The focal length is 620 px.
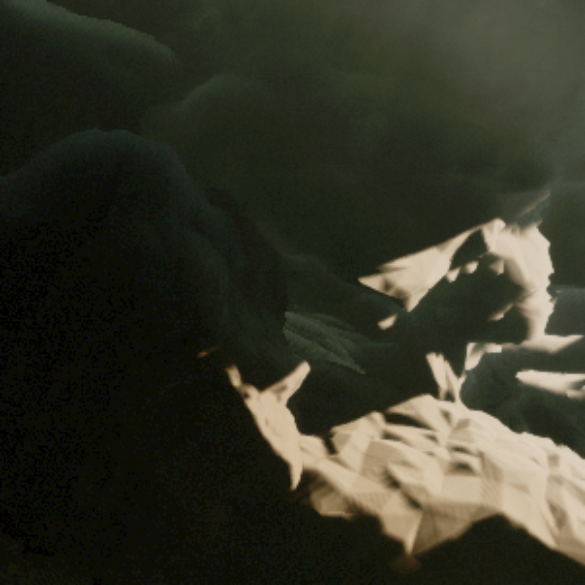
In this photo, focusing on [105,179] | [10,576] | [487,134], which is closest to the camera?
[105,179]

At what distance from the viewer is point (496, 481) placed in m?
15.6

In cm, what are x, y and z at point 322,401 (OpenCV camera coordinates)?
(98, 331, 1955)

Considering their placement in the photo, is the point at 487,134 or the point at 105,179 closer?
the point at 105,179

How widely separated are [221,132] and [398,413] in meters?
9.86

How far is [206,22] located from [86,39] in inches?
264

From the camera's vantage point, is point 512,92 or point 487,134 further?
point 512,92

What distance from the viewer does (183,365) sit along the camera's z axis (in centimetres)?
1435

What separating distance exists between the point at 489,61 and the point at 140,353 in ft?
49.3

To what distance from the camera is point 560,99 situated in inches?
851

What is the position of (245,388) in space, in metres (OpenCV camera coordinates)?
(-1.03, 2.09, 14.25)

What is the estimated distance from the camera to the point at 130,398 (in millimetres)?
15433

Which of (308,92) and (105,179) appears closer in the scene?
(105,179)

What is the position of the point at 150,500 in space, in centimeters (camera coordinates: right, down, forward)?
(-330, 482, 1526)

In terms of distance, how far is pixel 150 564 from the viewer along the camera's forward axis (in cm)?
1554

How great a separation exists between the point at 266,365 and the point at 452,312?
29.5ft

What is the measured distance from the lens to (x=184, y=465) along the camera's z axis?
1501cm

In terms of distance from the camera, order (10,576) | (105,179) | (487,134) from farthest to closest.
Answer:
(487,134)
(10,576)
(105,179)

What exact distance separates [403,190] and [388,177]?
2.14ft

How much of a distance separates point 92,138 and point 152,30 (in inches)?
599

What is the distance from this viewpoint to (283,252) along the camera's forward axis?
18.9 meters

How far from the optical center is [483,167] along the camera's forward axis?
18.3 m

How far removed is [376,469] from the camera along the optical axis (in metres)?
15.9
